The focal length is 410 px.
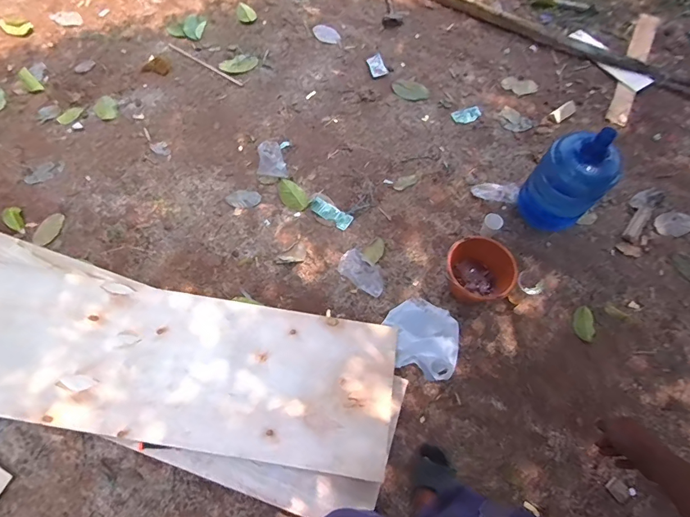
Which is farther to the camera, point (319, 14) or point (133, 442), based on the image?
point (319, 14)

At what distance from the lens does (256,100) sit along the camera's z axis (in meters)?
1.913

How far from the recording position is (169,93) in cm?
189.8

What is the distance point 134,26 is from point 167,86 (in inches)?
17.90

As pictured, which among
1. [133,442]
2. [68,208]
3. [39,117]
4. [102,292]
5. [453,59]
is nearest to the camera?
[133,442]

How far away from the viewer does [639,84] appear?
213.7cm

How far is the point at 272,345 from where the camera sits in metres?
1.394

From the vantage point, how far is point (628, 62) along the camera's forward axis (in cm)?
218.7

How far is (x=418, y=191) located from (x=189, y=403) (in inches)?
46.70

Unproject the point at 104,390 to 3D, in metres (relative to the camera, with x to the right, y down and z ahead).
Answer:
(-0.750, 0.411, 1.295)

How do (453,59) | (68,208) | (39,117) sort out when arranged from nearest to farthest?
(68,208), (39,117), (453,59)

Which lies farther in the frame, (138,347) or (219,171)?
(219,171)

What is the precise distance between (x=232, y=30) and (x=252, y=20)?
0.116 metres

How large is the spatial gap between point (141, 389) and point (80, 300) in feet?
1.315

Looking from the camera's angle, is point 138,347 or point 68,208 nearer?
point 138,347

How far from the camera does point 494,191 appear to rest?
1774 millimetres

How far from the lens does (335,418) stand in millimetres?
1308

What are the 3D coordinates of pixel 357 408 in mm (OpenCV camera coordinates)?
(39, 480, 1324)

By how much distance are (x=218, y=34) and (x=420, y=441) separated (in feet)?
6.695

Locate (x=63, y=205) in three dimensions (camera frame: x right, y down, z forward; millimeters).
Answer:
(-1116, -211, 1647)

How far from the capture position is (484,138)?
1922 mm

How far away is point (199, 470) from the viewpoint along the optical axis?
1238mm

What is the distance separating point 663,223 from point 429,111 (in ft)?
3.682
